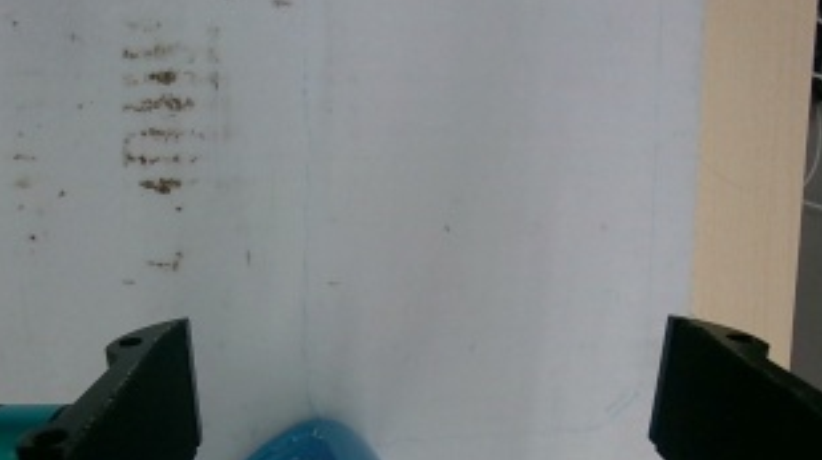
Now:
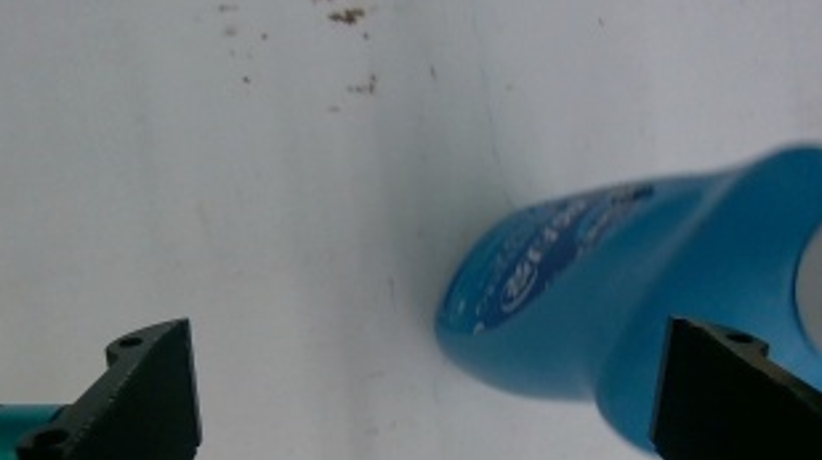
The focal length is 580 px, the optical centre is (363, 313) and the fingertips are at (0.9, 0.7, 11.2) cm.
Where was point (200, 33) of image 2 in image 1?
out of view
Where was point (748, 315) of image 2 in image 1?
out of view
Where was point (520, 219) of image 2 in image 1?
[300, 440]
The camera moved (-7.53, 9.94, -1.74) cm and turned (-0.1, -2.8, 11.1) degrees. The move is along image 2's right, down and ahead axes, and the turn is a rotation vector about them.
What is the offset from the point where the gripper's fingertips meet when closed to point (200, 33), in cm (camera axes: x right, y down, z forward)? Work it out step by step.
Same point in image 1: out of view, so can't triangulate
Estimated depth ≈ 25.6 cm
Right of the camera = (x - centre x) * depth / focal length = (200 - 363) * 25.6 / 580 = -7.2 cm
Down from the camera = (y - centre y) * depth / focal length = (33 - 313) * 25.6 / 580 = -12.4 cm
Offset = (right, down, depth) - fingertips = (-7.2, -12.4, 25.6) - (0.9, 0.7, 11.2) = (-8.1, -13.1, 14.4) cm
Between the fingers? no
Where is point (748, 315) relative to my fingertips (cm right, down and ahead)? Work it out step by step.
Same point in image 1: out of view, so can't triangulate
Estimated depth ≈ 12.9 cm
Right of the camera = (x - centre x) * depth / focal length = (748 - 363) * 12.9 / 580 = 8.6 cm
Down from the camera = (y - centre y) * depth / focal length = (315 - 313) * 12.9 / 580 = 0.0 cm
Offset = (right, down, depth) - fingertips = (8.6, 0.0, 12.9) - (0.9, 0.7, 11.2) = (7.7, -0.7, 1.7) cm
Between the fingers? no
